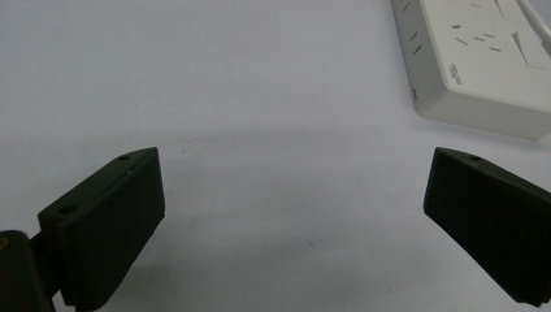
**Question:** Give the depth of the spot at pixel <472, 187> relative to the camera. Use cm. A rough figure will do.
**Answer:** approx. 8 cm

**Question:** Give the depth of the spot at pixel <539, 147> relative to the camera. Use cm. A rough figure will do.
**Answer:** approx. 17 cm

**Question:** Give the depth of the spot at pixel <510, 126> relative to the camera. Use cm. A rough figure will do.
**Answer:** approx. 17 cm

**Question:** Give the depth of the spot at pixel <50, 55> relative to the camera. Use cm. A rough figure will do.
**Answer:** approx. 14 cm

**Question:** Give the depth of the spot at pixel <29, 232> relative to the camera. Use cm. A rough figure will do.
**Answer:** approx. 10 cm

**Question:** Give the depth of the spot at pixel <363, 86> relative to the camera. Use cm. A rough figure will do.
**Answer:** approx. 17 cm

